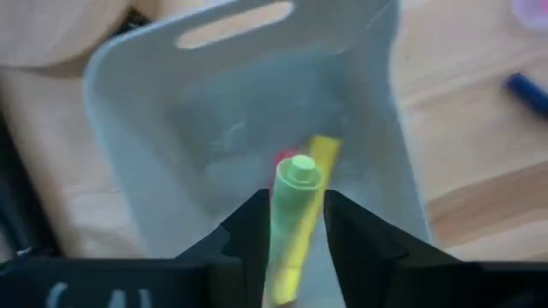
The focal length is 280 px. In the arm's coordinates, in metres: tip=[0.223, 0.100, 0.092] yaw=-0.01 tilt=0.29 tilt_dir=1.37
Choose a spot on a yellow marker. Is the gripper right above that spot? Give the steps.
Yellow marker: at (324, 145)
Where the gripper would land: (283, 176)
Gap right in the picture ≈ 0.025 m
Gap up in the picture ≈ 0.021 m
Picture right, in the arm's axes = (cos(yaw), sin(yaw)) = (cos(-0.01), sin(-0.01)) = (1.000, -0.010)
Picture up, in the arm's axes = (-sin(yaw), cos(yaw)) = (0.010, 1.000)
Move = gap right × picture right + gap up × picture up = 0.025 × (1.000, -0.010) + 0.021 × (0.010, 1.000) = (0.025, 0.021) m
Goal = tip + move = (0.223, 0.100) + (0.025, 0.021) = (0.248, 0.121) m
Distance to move = √(0.025² + 0.021²) = 0.033 m
Lined up (within 0.02 m)? 0.033 ≥ 0.02, so no
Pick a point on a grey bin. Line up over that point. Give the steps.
Grey bin: at (199, 110)
Where the gripper would land: (283, 176)
Gap right in the picture ≈ -0.058 m
Gap up in the picture ≈ 0.045 m
Picture right, in the arm's axes = (cos(yaw), sin(yaw)) = (cos(-0.01), sin(-0.01)) = (1.000, -0.010)
Picture up, in the arm's axes = (-sin(yaw), cos(yaw)) = (0.010, 1.000)
Move = gap right × picture right + gap up × picture up = -0.058 × (1.000, -0.010) + 0.045 × (0.010, 1.000) = (-0.058, 0.046) m
Goal = tip + move = (0.223, 0.100) + (-0.058, 0.046) = (0.165, 0.146) m
Distance to move = √((-0.058)² + 0.046²) = 0.074 m
Lined up before moving (within 0.02 m)? 0.074 ≥ 0.02, so no
